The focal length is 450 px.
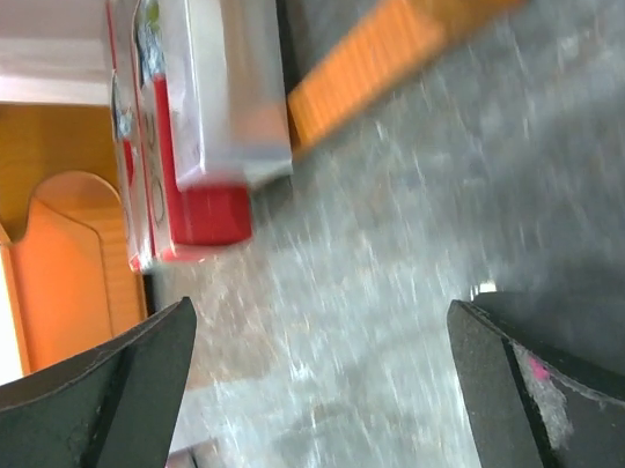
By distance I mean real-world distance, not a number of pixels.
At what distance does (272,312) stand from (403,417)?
12.4 cm

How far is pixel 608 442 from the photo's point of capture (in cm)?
6.4

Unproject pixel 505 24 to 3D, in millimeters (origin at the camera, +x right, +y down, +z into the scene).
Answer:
(53, -58, 124)

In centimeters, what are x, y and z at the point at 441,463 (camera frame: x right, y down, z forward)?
(4.9, 8.7, 16.5)

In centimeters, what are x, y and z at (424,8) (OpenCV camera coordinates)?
(2.9, -5.8, 11.7)

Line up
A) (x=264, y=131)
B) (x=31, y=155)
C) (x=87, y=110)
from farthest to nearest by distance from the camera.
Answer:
(x=87, y=110) → (x=31, y=155) → (x=264, y=131)

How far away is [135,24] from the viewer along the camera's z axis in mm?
248

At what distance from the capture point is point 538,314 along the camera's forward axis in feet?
0.408

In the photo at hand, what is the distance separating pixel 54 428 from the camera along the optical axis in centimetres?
7.3

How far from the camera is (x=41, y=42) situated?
17.10 inches

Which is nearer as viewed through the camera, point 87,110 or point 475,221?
point 475,221

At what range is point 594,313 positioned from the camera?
0.362 feet

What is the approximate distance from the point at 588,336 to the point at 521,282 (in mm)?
23

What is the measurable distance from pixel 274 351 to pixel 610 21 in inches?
9.67

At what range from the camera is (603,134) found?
4.12 inches

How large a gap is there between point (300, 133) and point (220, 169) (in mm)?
36

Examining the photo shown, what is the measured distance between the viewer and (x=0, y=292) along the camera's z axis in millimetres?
624

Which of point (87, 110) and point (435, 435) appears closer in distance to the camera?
point (435, 435)

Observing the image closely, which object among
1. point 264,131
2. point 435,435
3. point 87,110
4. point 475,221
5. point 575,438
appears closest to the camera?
point 575,438

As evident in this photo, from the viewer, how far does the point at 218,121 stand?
181mm

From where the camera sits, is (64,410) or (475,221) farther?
(475,221)

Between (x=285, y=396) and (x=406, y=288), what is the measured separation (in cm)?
15.0

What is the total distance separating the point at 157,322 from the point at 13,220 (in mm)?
428
